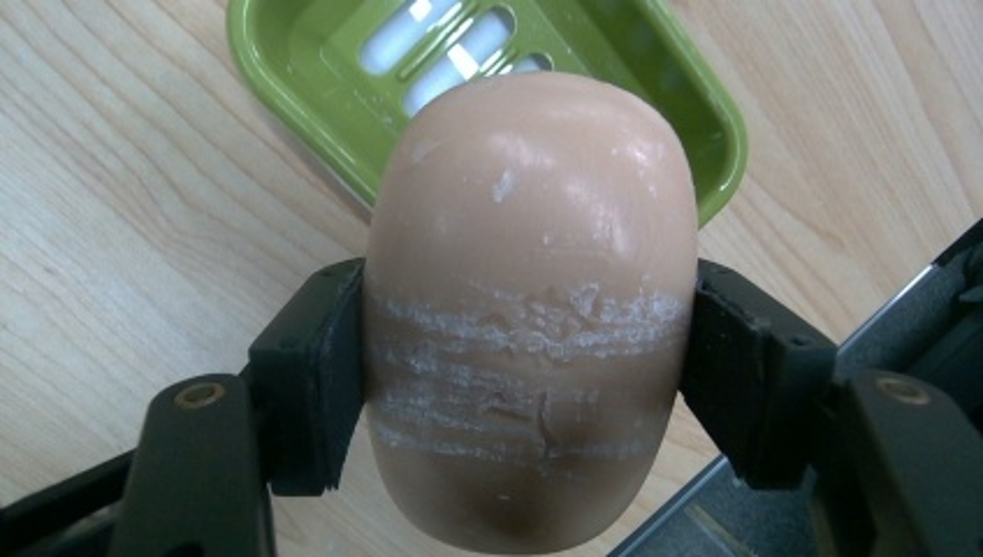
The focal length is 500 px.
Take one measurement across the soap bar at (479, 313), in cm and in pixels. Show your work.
Real size ≈ 5.0 cm
Opposite edges: (365, 313), (689, 313)
Size in the image = 689 − 365 = 324 px
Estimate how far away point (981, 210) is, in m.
0.194
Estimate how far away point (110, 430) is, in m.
0.166
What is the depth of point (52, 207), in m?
0.149
